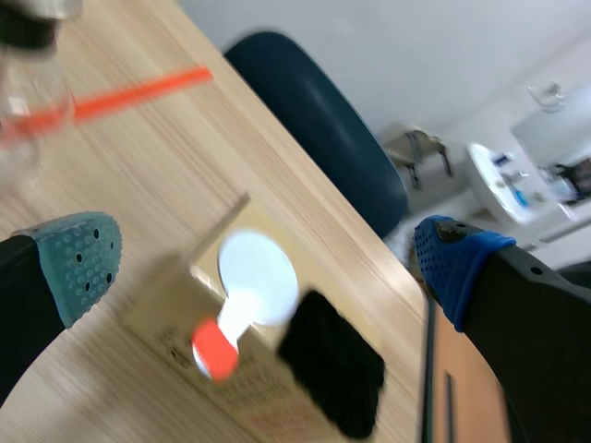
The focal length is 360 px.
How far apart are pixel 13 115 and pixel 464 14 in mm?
1706

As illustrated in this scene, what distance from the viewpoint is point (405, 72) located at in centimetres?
167.4

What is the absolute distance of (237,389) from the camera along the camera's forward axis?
10.48 inches

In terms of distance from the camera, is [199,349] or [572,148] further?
[572,148]

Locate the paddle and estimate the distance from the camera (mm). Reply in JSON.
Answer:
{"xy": [258, 268], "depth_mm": 257}

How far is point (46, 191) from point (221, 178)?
184mm

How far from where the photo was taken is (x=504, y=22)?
5.282 feet

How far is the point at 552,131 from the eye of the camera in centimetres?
222.6

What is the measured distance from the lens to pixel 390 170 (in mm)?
665

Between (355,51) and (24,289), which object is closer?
(24,289)

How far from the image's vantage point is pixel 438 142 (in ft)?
7.10

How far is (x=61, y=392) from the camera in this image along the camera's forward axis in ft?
0.75

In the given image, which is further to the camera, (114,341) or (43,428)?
(114,341)

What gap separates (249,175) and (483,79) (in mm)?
2001

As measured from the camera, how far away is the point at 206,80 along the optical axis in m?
0.51

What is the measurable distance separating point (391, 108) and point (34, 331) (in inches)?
77.87

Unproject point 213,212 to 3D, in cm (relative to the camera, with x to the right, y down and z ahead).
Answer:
(-9.6, -0.7, 39.7)

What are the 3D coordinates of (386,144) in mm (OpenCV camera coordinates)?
(491, -433, 2088)
